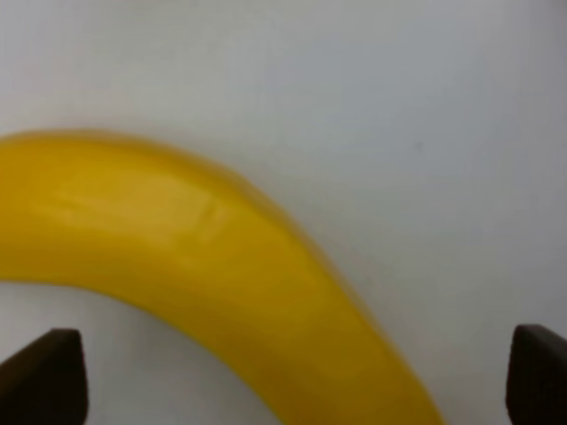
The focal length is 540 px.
The distance between the lens and the spot at pixel (x=204, y=385) is 14.9 cm.
The distance from the camera to the spot at pixel (x=465, y=385) is 15.8 cm.
Along the camera's viewing axis, the banana near (x=203, y=253) is 11.7 cm out.
The real-world distance between the banana near (x=203, y=253) and the spot at pixel (x=465, y=385) is approximately 9.1 cm.
Seen from the camera, the spot at pixel (x=348, y=93) lies at a depth of 14.3 cm.
Judging by eye, the spot at pixel (x=148, y=75) is 13.6 cm from the camera.
